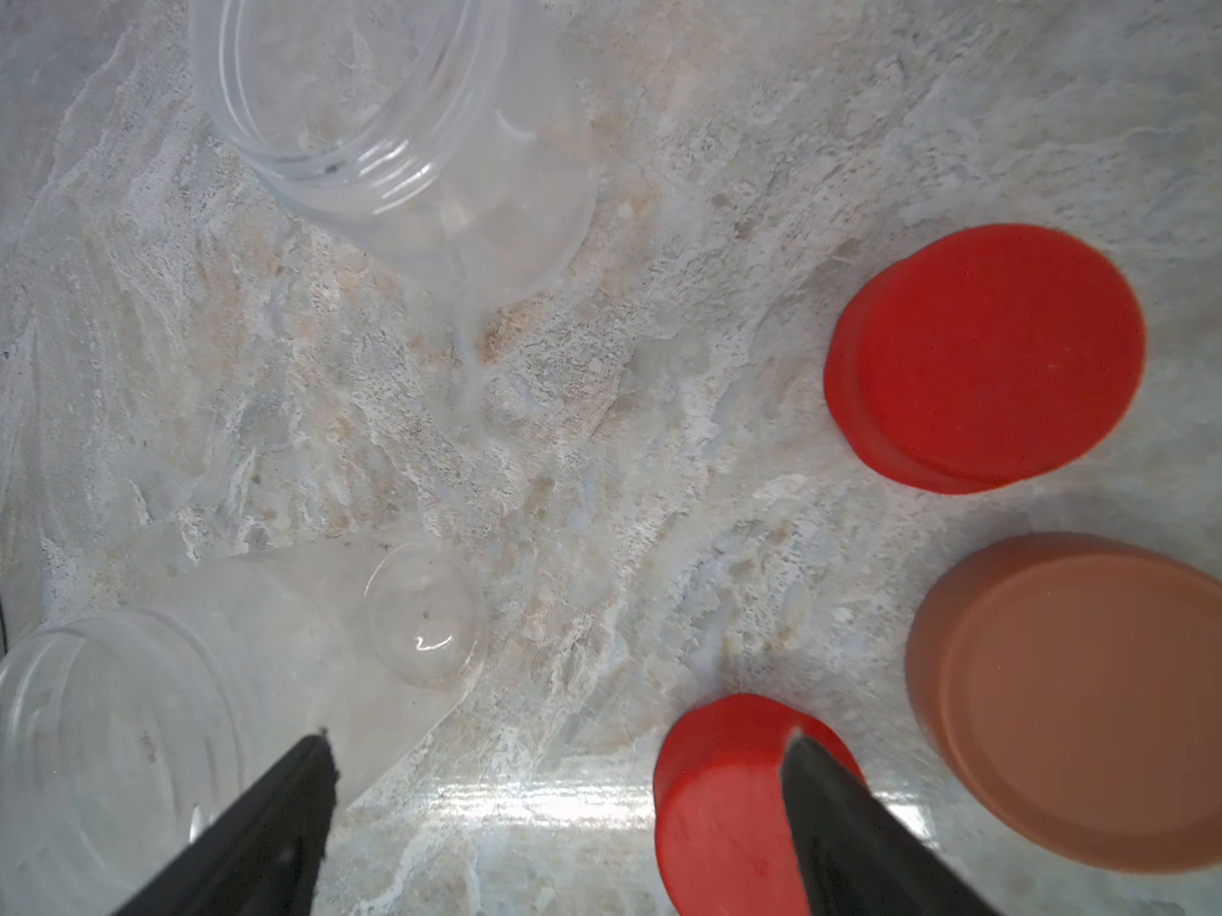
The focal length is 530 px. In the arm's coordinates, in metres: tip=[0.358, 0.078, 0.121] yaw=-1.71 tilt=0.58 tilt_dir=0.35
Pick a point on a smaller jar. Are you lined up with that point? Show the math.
Smaller jar: pixel (448, 67)
Going straight down, the gripper lands at: (655, 621)
Gap right in the image: about -0.031 m
Gap up in the image: about 0.132 m
Image right, in the arm's axes = (cos(yaw), sin(yaw)) = (cos(-1.71), sin(-1.71)) = (-0.139, -0.990)
Image up, in the arm's axes = (-sin(yaw), cos(yaw)) = (0.990, -0.139)
Move = gap right * image right + gap up * image up = -0.031 * (-0.139, -0.990) + 0.132 * (0.990, -0.139) = (0.135, 0.012) m
New position = tip + move = (0.358, 0.078) + (0.135, 0.012) = (0.493, 0.090) m
Length of the move = sqrt(0.135^2 + 0.012^2) = 0.136 m
Lined up (within 0.02 m)? 0.136 >= 0.02, so no
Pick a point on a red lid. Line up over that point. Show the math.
Red lid: pixel (985, 360)
Going straight down, the gripper lands at: (655, 621)
Gap right in the image: about 0.093 m
Gap up in the image: about 0.079 m
Image right, in the arm's axes = (cos(yaw), sin(yaw)) = (cos(-1.71), sin(-1.71)) = (-0.139, -0.990)
Image up, in the arm's axes = (-sin(yaw), cos(yaw)) = (0.990, -0.139)
Move = gap right * image right + gap up * image up = 0.093 * (-0.139, -0.990) + 0.079 * (0.990, -0.139) = (0.065, -0.103) m
New position = tip + move = (0.358, 0.078) + (0.065, -0.103) = (0.423, -0.025) m
Length of the move = sqrt(0.065^2 + (-0.103)^2) = 0.122 m
Lined up to begin with (within 0.02 m)? 0.122 >= 0.02, so no
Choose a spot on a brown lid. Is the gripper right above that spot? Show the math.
Brown lid: pixel (1112, 696)
Going straight down, the gripper lands at: (655, 621)
Gap right in the image: about 0.125 m
Gap up in the image: about -0.005 m
Image right, in the arm's axes = (cos(yaw), sin(yaw)) = (cos(-1.71), sin(-1.71)) = (-0.139, -0.990)
Image up, in the arm's axes = (-sin(yaw), cos(yaw)) = (0.990, -0.139)
Move = gap right * image right + gap up * image up = 0.125 * (-0.139, -0.990) + (-0.005) * (0.990, -0.139) = (-0.022, -0.123) m
New position = tip + move = (0.358, 0.078) + (-0.022, -0.123) = (0.336, -0.045) m
Length of the move = sqrt((-0.022)^2 + (-0.123)^2) = 0.125 m
Lined up (within 0.02 m)? 0.125 >= 0.02, so no
